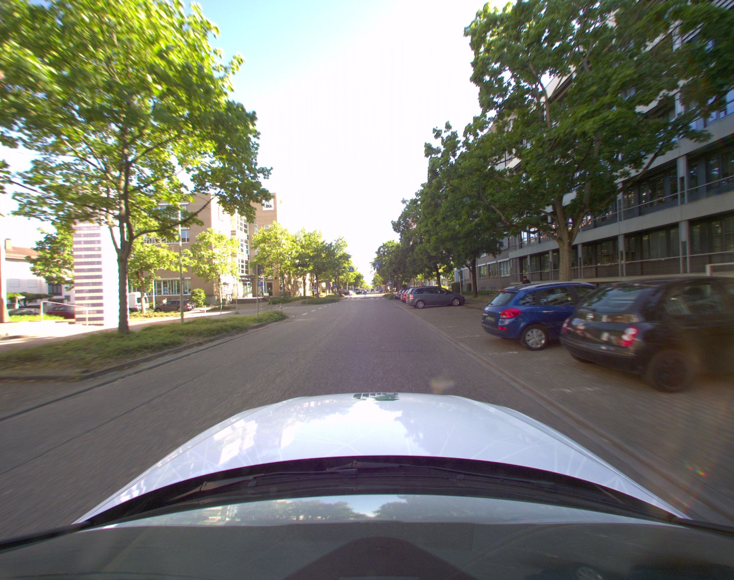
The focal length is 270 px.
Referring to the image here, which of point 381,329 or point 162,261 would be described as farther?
point 162,261

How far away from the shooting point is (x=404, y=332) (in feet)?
32.6

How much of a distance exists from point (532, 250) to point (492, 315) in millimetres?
27362

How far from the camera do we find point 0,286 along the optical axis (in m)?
16.5

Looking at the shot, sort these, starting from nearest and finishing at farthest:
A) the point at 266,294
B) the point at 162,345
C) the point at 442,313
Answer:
the point at 162,345, the point at 442,313, the point at 266,294

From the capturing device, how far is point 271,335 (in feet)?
34.2

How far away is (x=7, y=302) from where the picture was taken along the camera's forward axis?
17500mm

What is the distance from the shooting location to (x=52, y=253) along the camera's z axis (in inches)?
1332

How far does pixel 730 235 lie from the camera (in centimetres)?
1516

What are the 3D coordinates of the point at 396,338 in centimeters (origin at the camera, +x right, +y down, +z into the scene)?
(78, 156, 864)

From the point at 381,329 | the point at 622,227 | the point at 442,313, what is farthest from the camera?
the point at 622,227

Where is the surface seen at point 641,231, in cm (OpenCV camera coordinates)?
(1844, -382, 1877)

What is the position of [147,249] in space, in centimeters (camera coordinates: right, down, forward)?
(-1793, -305, 2188)

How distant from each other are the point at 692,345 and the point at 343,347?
6.30m

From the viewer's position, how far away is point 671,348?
3.91m

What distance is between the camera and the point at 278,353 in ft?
23.3

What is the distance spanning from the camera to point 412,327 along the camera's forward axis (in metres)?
11.2

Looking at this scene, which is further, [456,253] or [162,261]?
[162,261]

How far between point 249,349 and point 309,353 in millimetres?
2292

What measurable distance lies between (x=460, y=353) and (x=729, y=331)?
4.03 metres

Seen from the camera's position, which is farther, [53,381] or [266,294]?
[266,294]

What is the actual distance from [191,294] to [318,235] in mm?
18922

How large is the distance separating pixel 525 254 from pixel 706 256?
16.0m
